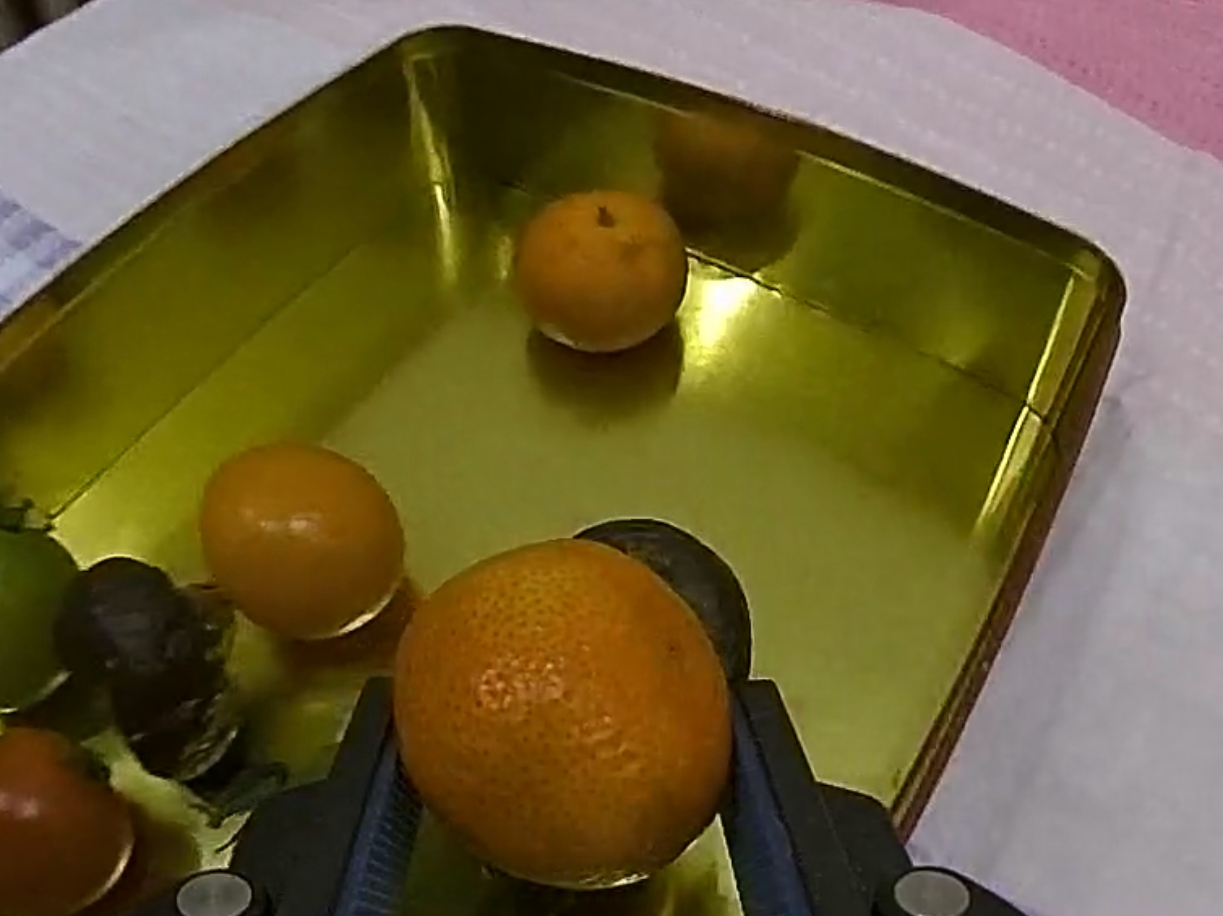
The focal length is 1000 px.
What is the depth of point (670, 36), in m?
0.312
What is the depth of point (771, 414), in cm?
20.7
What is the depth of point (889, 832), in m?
0.088
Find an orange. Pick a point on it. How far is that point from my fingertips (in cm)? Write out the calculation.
Where the fingertips would meet: at (575, 724), depth ≈ 12.9 cm
Orange: at (558, 691), depth ≈ 9.6 cm
Ahead = object depth − fingertip depth = 9.6 − 12.9 = -3.3 cm
Right of the fingertips ≈ -0.2 cm
Down from the fingertips ≈ -1.3 cm
Straight-line distance = √(ahead² + right² + down²) = √((-3.3)² + (-0.2)² + (-1.3)²) = 3.6 cm
